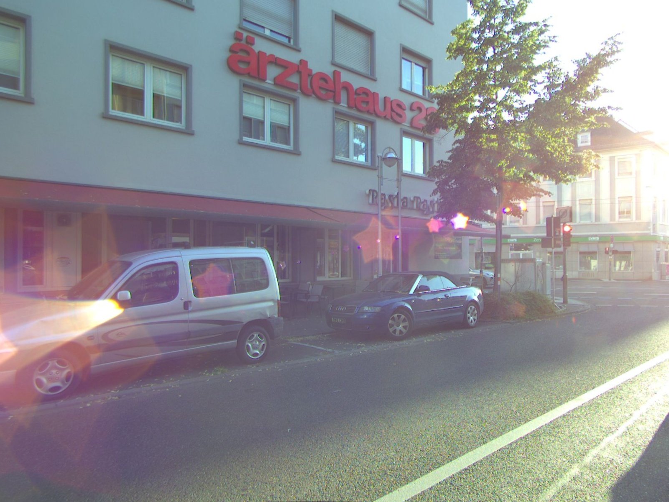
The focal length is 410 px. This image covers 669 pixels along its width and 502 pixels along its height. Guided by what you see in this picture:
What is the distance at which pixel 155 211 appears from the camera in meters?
7.84

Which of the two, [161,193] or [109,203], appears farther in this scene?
[161,193]

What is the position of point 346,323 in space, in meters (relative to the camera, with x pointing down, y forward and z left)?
(1.40, 8.18, -0.23)

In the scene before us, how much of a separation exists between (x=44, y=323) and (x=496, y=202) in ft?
35.9

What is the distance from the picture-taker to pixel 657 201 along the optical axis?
39.0 m

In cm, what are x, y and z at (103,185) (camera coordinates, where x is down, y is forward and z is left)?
(-138, 886, 509)

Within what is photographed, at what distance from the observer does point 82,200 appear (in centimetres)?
703

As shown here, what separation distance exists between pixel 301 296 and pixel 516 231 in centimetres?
3504

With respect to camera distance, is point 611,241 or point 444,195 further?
point 611,241

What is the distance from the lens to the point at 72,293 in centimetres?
550

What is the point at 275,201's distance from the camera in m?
11.8

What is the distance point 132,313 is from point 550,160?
10795 millimetres

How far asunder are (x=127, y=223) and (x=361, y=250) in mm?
7537

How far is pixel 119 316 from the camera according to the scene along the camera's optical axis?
4.98 m

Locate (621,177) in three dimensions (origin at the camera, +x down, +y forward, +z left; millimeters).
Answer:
(-6238, 37524, -25254)

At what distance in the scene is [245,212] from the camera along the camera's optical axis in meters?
9.20

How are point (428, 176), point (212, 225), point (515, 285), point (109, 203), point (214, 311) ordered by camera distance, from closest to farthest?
point (214, 311), point (109, 203), point (212, 225), point (515, 285), point (428, 176)

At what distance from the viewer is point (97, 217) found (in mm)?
9442

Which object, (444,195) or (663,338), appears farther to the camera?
(444,195)

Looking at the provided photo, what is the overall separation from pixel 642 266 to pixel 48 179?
4331 cm

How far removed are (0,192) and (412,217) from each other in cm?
1217

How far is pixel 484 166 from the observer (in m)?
13.4

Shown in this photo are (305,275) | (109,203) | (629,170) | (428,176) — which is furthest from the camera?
(629,170)
